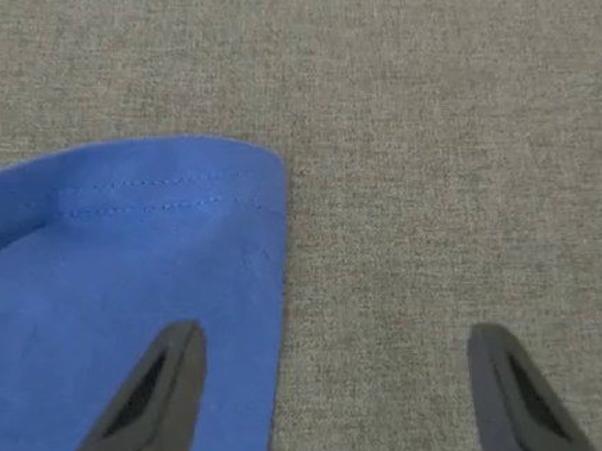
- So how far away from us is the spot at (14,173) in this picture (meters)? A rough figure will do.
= 0.19
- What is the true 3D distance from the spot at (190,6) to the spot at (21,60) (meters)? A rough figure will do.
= 0.06
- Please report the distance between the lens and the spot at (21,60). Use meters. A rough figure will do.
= 0.22
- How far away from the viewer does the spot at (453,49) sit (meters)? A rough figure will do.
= 0.23
